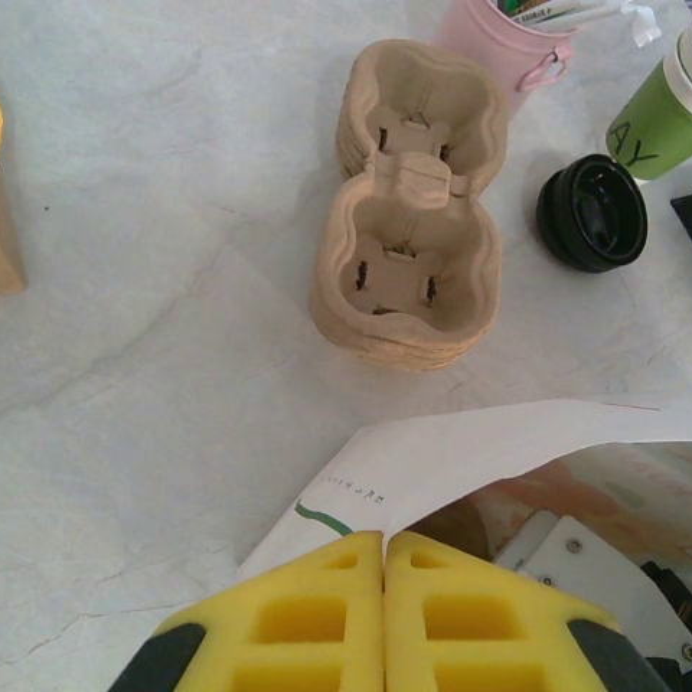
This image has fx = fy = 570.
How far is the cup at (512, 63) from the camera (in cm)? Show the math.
True size ≈ 9.5 cm
Opposite edges: (437, 36), (556, 79)
Size in the image = √((556 − 437)² + (79 − 36)²) = 127 px
Depth = focal length × true size ÷ size in the image = 570 × 9.5 ÷ 127 = 42.6 cm
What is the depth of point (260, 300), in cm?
37.6
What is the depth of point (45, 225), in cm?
35.0
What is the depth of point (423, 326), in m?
0.313
